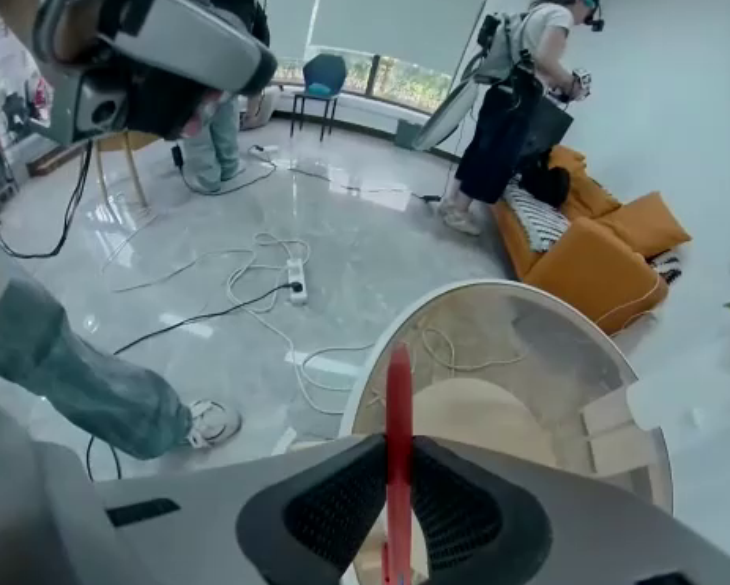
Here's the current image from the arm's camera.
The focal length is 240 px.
Ranking the spot at pixel (x=385, y=350) and the spot at pixel (x=451, y=194) by distance from the camera, which comes out farther?
[A] the spot at pixel (x=451, y=194)
[B] the spot at pixel (x=385, y=350)
Answer: A
Ranking the spot at pixel (x=432, y=418) and the spot at pixel (x=549, y=221) by distance from the camera, which comes out farther?
[A] the spot at pixel (x=432, y=418)
[B] the spot at pixel (x=549, y=221)
Answer: B
Ranking the spot at pixel (x=530, y=238) and the spot at pixel (x=374, y=399) by distance from the camera, which comes out farther?
[A] the spot at pixel (x=530, y=238)
[B] the spot at pixel (x=374, y=399)
Answer: A
How far is the spot at pixel (x=519, y=331) from me, looking through this camera?
[A] 42.3 cm
[B] 67.8 cm
Answer: A
How far is the spot at pixel (x=549, y=221) away from the spot at pixel (x=519, y=331)?
[A] 88.2 cm
[B] 60.8 cm
[C] 42.0 cm
Answer: A
Can you estimate how far the spot at pixel (x=530, y=238) is from the spot at pixel (x=374, y=399)?
[A] 46.2 cm
[B] 97.7 cm
Answer: B
Work out how far the spot at pixel (x=385, y=350) is from the spot at pixel (x=451, y=194).
[A] 71.0 cm
[B] 146.7 cm
[C] 34.4 cm
[D] 16.6 cm
Answer: B
